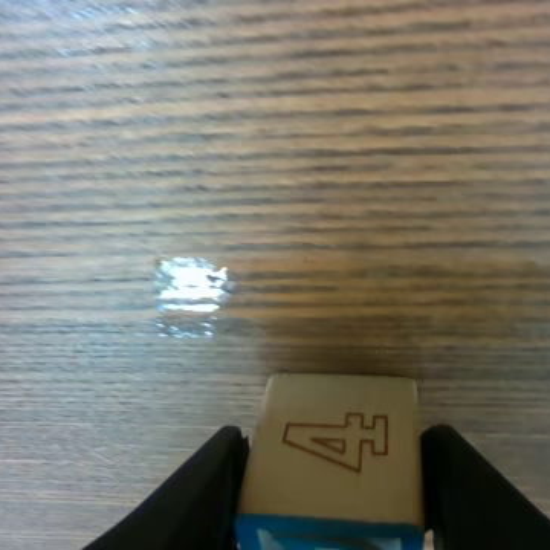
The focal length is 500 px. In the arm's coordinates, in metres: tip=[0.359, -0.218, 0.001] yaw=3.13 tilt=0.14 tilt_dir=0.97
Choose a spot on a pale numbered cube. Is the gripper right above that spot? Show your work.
Pale numbered cube: pixel (336, 449)
Spot straight below the gripper: (341, 405)
Offset right in the image ~ 0.000 m
Offset up in the image ~ 0.009 m (measured parallel to the ground, though from here the point appears below the landing spot)
Image right, in the arm's axes = (cos(yaw), sin(yaw)) = (cos(3.13), sin(3.13)) = (-1.000, 0.012)
Image up, in the arm's axes = (-sin(yaw), cos(yaw)) = (-0.012, -1.000)
Move = offset right * image right + offset up * image up = 0.000 * (-1.000, 0.012) + 0.009 * (-0.012, -1.000) = (0.000, -0.009) m
Goal = tip + move = (0.359, -0.218) + (0.000, -0.009) = (0.359, -0.227) m
Distance to move = sqrt(0.000**2 + (-0.009)**2) = 0.009 m
Lined up (within 0.02 m)? 0.009 < 0.02, so yes
